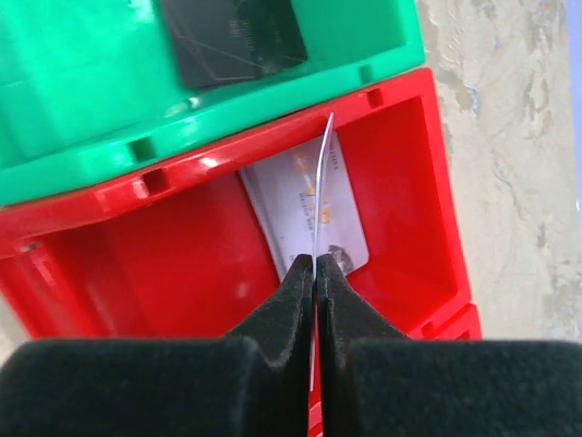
Would lining up on the black card seen at (234, 31) mean heading right?
No
How much further along its pointing direction must the tool tip go to reach the level of the black card seen at (234, 31)? Reply in plain English.
The black card seen at (234, 31): 11.9 cm.
